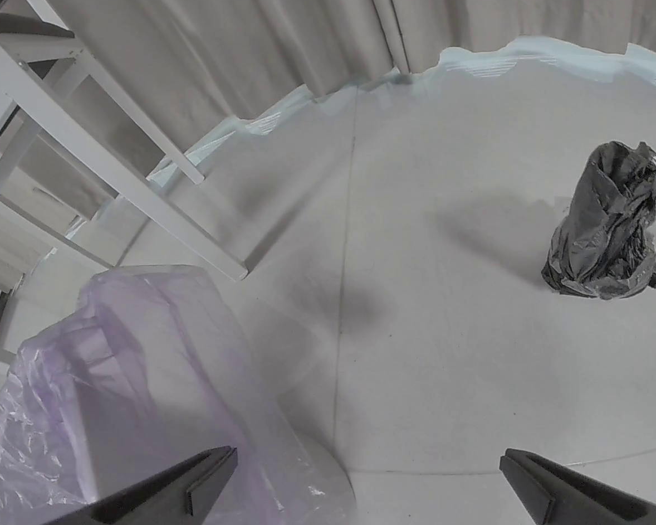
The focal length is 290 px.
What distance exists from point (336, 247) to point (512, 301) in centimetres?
22.4

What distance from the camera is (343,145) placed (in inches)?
19.84

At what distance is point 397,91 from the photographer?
1.798 feet

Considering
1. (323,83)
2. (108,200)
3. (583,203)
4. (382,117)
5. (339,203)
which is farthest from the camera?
(108,200)

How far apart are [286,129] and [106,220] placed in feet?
2.515

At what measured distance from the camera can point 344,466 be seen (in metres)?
0.234

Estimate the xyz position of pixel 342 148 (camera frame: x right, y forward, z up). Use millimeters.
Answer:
(23, 500, 200)

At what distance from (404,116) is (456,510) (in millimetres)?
566

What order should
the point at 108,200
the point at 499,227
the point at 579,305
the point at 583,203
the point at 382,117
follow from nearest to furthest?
1. the point at 583,203
2. the point at 579,305
3. the point at 499,227
4. the point at 382,117
5. the point at 108,200

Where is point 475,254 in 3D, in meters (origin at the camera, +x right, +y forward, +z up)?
(0.160, 0.292, 0.012)

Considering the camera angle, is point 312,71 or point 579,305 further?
point 312,71

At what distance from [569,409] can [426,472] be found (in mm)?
141

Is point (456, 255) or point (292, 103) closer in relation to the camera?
point (456, 255)

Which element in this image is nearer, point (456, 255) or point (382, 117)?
point (456, 255)

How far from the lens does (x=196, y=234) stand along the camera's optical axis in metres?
0.354

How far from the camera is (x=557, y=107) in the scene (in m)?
0.361

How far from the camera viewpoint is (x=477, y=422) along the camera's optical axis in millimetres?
206

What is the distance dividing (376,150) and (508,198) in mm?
225

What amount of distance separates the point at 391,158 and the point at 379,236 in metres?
0.151

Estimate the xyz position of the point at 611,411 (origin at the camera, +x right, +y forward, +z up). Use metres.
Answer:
(0.243, 0.153, -0.118)

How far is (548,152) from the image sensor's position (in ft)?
1.055

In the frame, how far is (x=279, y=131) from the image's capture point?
25.25 inches

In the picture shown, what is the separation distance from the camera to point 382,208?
1.263 feet
